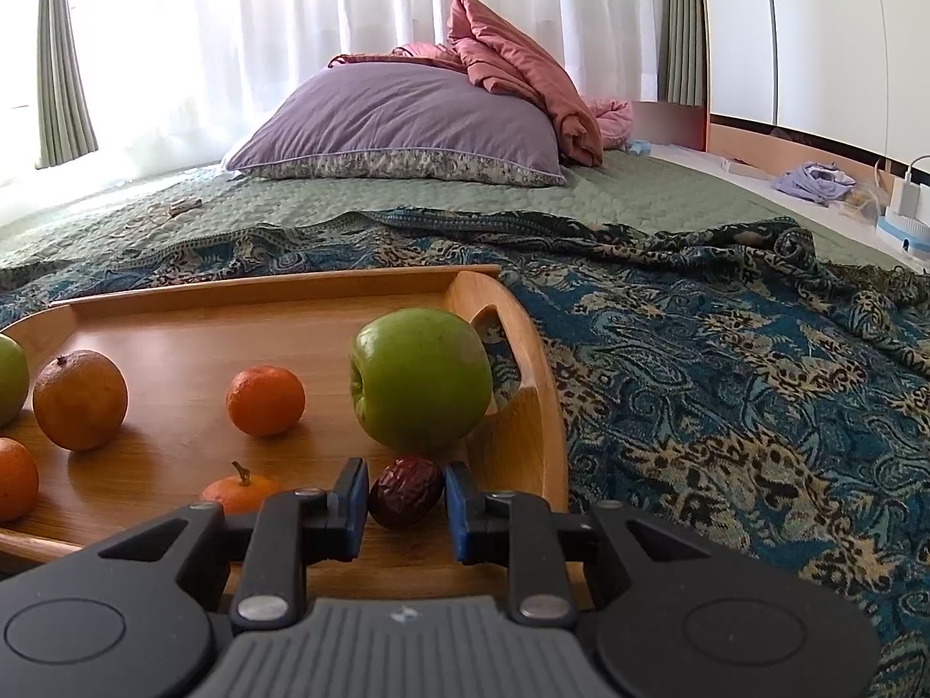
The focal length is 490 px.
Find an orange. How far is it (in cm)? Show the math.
Pixel: (266, 397)
Edges: (265, 365), (265, 435)
Size in pixels = 435 − 365 = 70 px
Actual size ≈ 3.0 cm
Depth = focal length × actual size ÷ size in pixels = 490 × 3.0 ÷ 70 = 21.0 cm
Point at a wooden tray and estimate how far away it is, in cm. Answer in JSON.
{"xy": [179, 345], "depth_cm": 29.3}
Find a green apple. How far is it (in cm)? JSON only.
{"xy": [420, 371], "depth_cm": 17.2}
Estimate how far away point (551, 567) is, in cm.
6.7
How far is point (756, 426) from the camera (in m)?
0.195
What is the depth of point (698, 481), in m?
0.160
